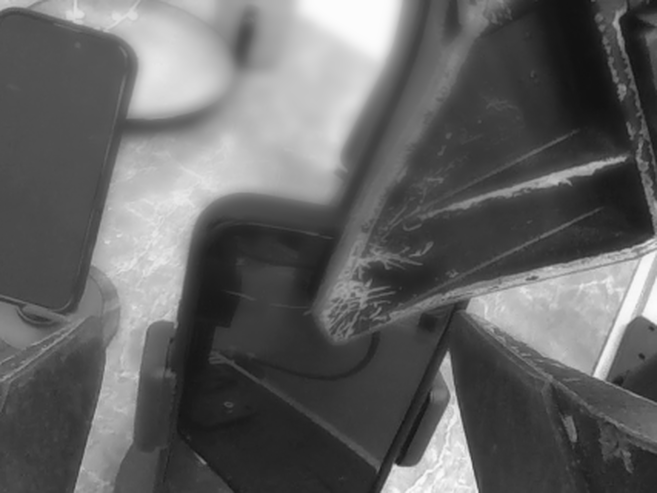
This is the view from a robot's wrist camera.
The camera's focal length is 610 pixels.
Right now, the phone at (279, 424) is 4.1 centimeters from the gripper tips.
